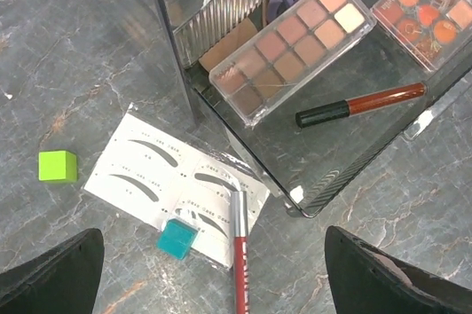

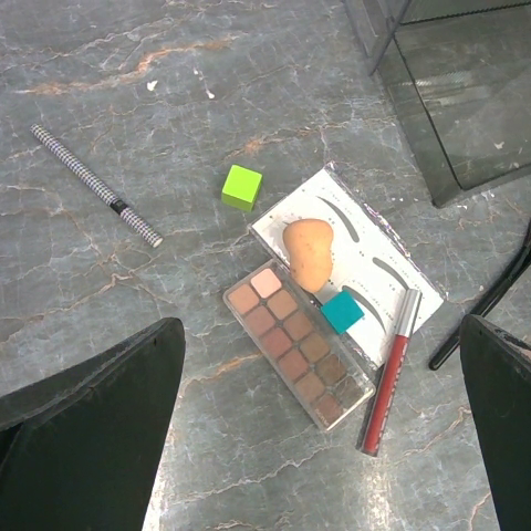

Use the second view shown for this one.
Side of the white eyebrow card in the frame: right.
